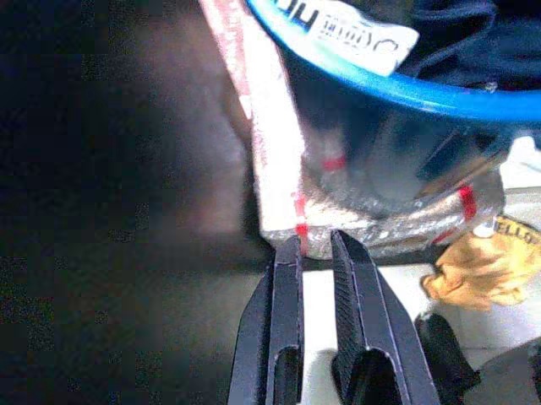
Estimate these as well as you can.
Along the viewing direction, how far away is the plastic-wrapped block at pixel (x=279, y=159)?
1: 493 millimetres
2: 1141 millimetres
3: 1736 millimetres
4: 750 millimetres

1

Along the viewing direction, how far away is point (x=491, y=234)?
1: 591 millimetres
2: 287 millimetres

1

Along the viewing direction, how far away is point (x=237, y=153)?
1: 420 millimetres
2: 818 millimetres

1

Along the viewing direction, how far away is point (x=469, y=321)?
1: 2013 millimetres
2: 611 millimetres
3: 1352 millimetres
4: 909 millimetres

2

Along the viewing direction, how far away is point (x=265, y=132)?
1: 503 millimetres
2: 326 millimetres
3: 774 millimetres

1

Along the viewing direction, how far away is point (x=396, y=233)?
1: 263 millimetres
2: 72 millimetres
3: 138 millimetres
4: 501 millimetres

4

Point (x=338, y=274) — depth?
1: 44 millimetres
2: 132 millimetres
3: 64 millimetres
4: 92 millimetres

4

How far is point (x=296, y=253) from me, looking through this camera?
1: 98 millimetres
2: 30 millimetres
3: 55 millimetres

1

